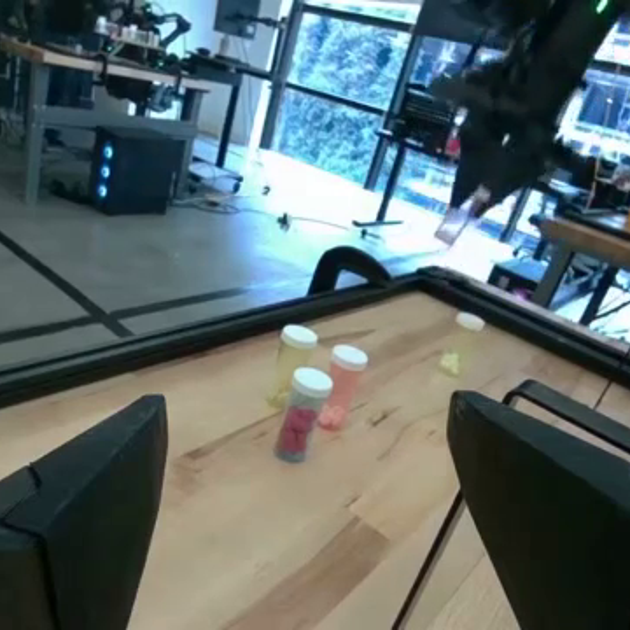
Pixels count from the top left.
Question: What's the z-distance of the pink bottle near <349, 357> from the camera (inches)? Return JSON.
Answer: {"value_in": 16.1}

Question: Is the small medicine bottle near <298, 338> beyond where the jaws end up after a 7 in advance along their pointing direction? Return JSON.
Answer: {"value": true}

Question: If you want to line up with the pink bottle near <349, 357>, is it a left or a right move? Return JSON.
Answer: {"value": "right"}

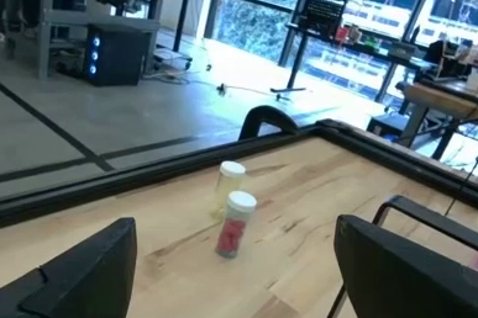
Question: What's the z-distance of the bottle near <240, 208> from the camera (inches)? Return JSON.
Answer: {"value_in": 14.5}

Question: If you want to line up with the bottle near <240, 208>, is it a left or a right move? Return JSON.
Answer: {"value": "right"}

